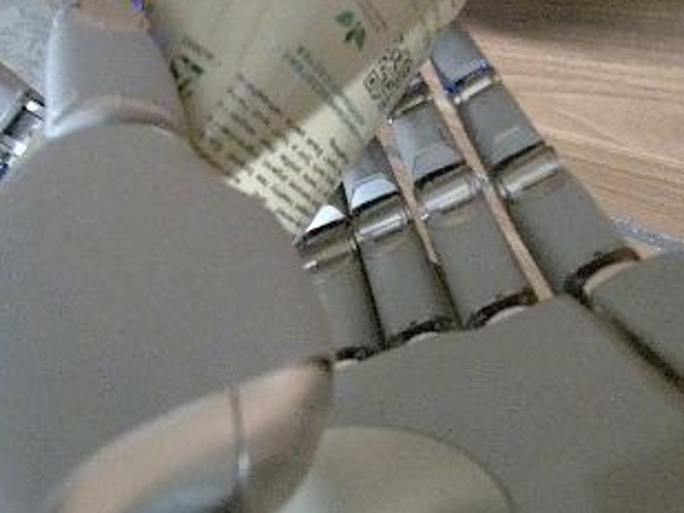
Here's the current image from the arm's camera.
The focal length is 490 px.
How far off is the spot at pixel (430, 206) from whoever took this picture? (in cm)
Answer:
11.6 cm
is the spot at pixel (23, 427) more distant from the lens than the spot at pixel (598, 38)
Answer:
no
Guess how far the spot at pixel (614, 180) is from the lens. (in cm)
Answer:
24.7 cm
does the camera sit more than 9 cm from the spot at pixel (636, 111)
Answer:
yes
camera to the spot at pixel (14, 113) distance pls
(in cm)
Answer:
18.8 cm
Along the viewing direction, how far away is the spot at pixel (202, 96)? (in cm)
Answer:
9.2 cm
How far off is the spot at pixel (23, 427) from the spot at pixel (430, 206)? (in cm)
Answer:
9.1 cm
